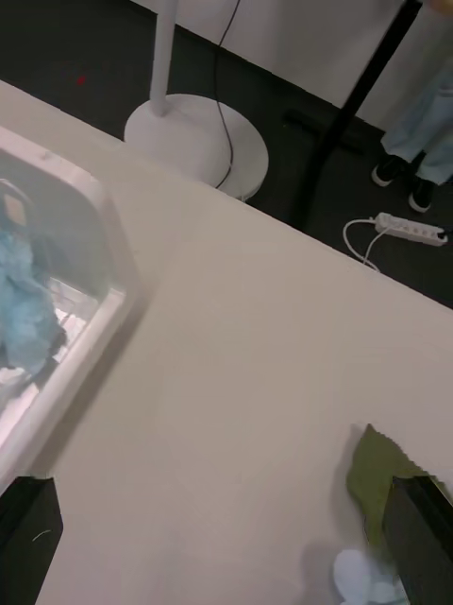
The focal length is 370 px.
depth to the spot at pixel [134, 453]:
0.27m
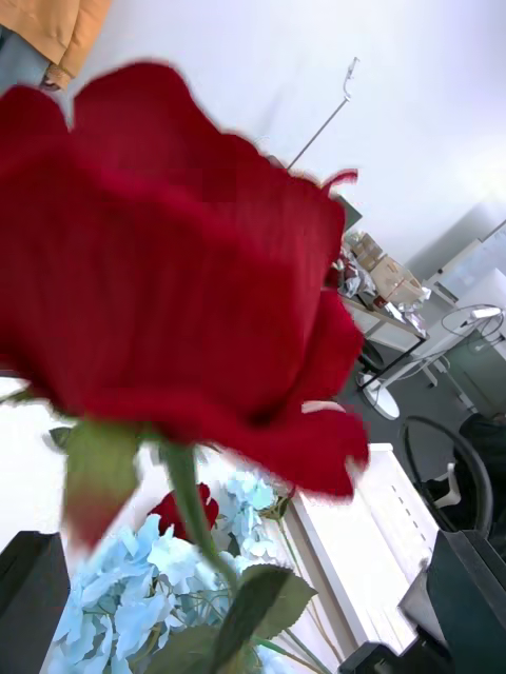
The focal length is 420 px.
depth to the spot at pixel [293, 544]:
0.66m
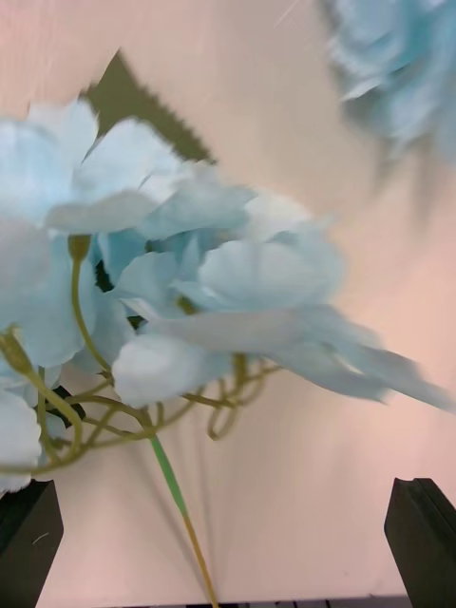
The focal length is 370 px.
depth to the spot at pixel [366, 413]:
0.20m
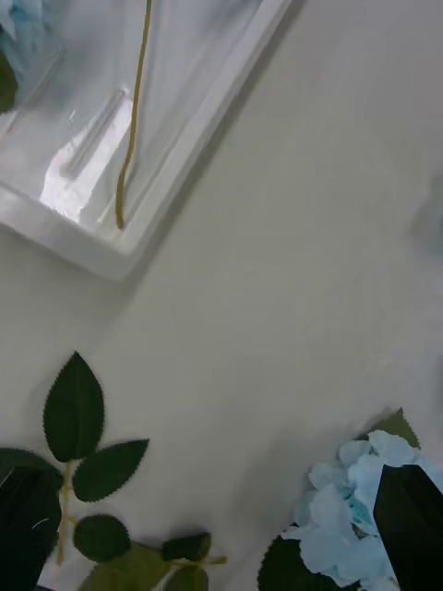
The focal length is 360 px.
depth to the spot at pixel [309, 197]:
0.32m
